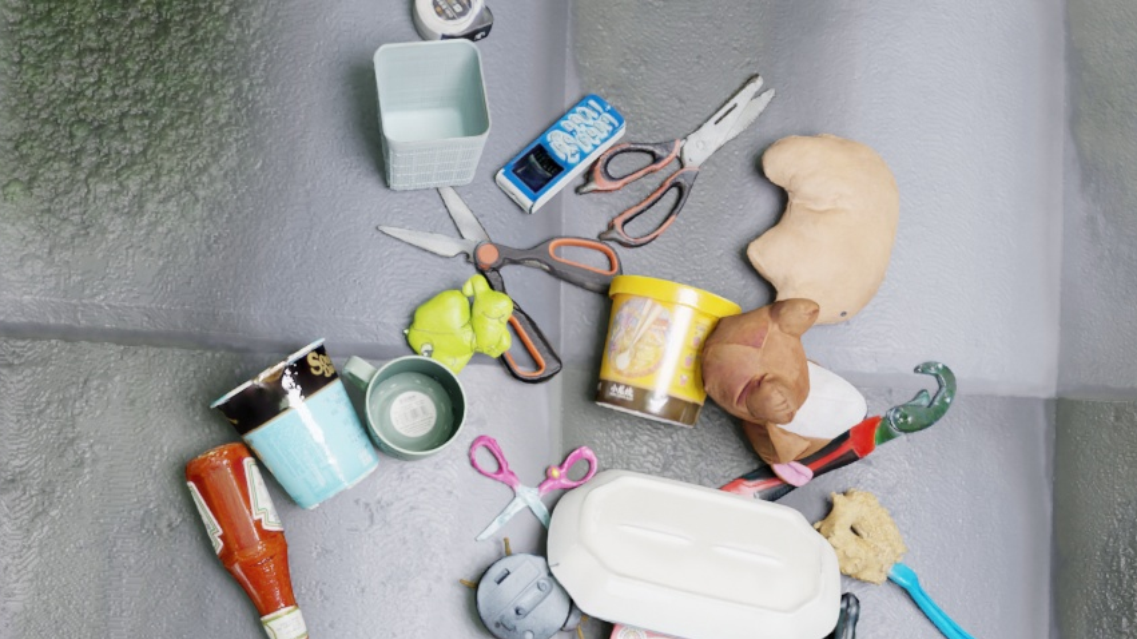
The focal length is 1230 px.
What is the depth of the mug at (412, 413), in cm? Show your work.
Edges: (351, 400), (465, 400)
Physical size across the view ≈ 9.8 cm
Apparent size = 465 − 351 = 114 px
Depth = focal length × physical size ÷ apparent size = 1230 × 9.8 ÷ 114 = 105.7 cm
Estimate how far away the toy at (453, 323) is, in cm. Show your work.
Edges: (412, 350), (511, 299)
Physical size across the view ≈ 9.9 cm
Apparent size = √((511 − 412)² + (350 − 299)²) = 111 px
Depth = focal length × physical size ÷ apparent size = 1230 × 9.9 ÷ 111 = 109.7 cm
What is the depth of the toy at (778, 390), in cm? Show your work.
Edges: (743, 313), (806, 457)
Physical size across the view ≈ 13.8 cm
Apparent size = √((806 − 743)² + (457 − 313)²) = 157 px
Depth = focal length × physical size ÷ apparent size = 1230 × 13.8 ÷ 157 = 108.1 cm
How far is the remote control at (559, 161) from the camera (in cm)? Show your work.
Edges: (509, 197), (614, 107)
Physical size across the view ≈ 12.7 cm
Apparent size = √((614 − 509)² + (197 − 107)²) = 138 px
Depth = focal length × physical size ÷ apparent size = 1230 × 12.7 ÷ 138 = 113.2 cm
